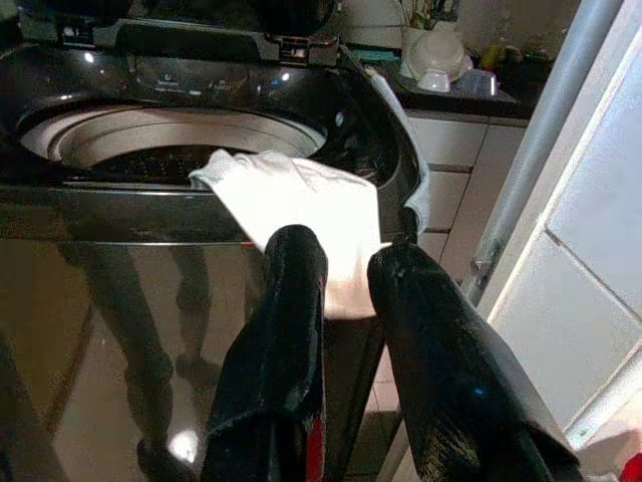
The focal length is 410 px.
Check which of the surface at (260,187) and the control panel seen at (202,70) is farther from the camera. The control panel seen at (202,70)
Need depth of the surface at (194,54) from the camera. No need to be exact. 65cm
Quick one: how much further out is the surface at (39,182) than the surface at (398,369)? No need to be exact. 27cm
Guess how far the surface at (412,55) is from the lens. No need to be exact. 97cm
Depth of the surface at (535,332) from the viewer? No need to be exact. 32cm
Give me the depth of the surface at (561,171). No need to be exact. 29cm
